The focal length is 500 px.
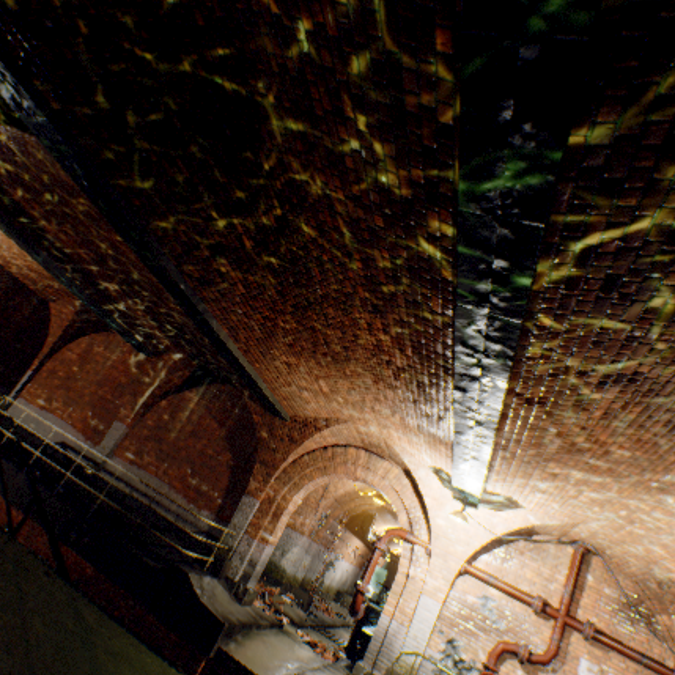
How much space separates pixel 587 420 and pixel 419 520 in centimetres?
754

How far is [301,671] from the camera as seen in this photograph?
1101 centimetres

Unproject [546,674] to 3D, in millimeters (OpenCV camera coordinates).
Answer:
(4254, 6862, 11150)

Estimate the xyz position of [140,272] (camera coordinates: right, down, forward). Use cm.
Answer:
(-397, -132, 983)

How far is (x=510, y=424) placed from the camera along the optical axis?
6.87m

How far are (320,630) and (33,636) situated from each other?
9444 mm

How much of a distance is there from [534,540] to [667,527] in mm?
4340

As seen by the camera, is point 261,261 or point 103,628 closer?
point 261,261

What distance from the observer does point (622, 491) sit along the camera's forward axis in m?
7.94

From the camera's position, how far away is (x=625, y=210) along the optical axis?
3.17m

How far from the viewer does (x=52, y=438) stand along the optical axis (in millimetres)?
15850

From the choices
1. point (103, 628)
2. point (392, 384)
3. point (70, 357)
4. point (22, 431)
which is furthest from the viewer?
point (70, 357)

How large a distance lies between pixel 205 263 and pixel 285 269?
55.1 inches

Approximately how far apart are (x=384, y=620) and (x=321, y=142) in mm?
11425

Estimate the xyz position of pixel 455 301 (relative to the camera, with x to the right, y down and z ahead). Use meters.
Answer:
(1.10, -0.36, 4.81)

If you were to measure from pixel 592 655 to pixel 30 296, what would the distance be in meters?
18.0

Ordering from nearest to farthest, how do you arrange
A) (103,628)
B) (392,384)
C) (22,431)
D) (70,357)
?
1. (392,384)
2. (103,628)
3. (22,431)
4. (70,357)

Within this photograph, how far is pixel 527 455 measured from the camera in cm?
785

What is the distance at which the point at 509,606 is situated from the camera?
38.7 ft

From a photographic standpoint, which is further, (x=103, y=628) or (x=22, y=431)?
(x=22, y=431)

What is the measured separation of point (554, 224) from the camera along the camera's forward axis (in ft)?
11.2

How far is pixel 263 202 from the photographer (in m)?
5.46

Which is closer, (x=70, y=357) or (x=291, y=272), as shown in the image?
(x=291, y=272)
